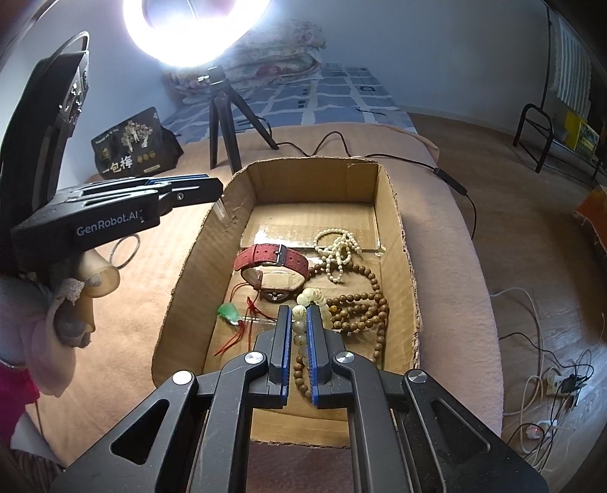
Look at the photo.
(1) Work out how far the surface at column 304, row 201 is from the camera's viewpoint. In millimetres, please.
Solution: The depth is 292 mm.
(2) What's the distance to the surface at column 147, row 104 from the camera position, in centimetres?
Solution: 73.6 cm from the camera.
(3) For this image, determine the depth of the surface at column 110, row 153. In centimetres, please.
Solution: It's roughly 38.5 cm from the lens.
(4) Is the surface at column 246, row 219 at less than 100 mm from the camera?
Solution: no
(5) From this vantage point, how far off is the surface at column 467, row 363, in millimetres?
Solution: 156 mm from the camera.
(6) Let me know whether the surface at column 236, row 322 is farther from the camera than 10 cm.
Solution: yes
